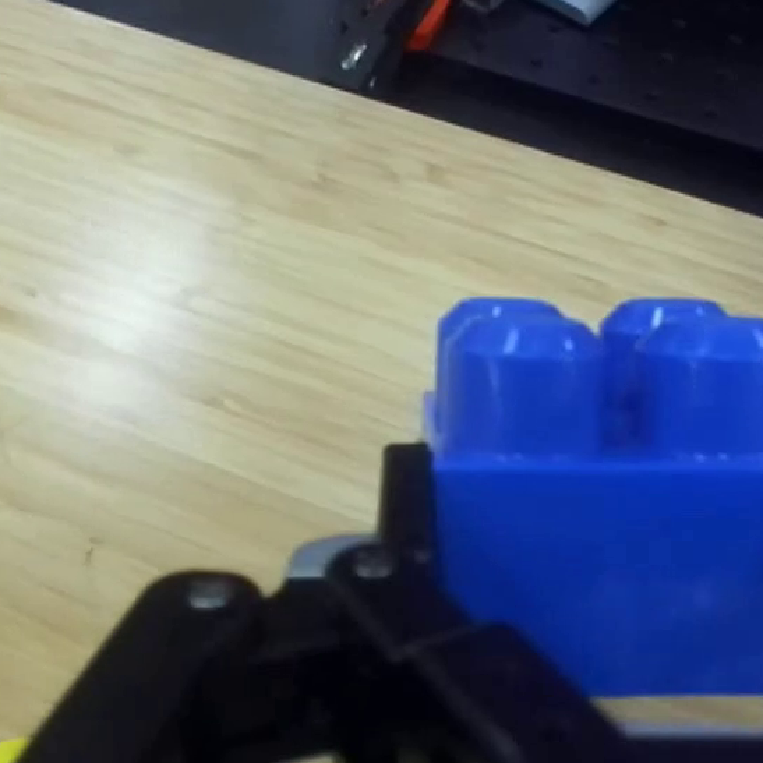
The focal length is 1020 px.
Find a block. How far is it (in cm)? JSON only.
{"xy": [636, 494], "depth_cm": 15.0}
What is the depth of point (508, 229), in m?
0.320
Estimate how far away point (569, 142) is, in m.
0.419
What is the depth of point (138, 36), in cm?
36.5
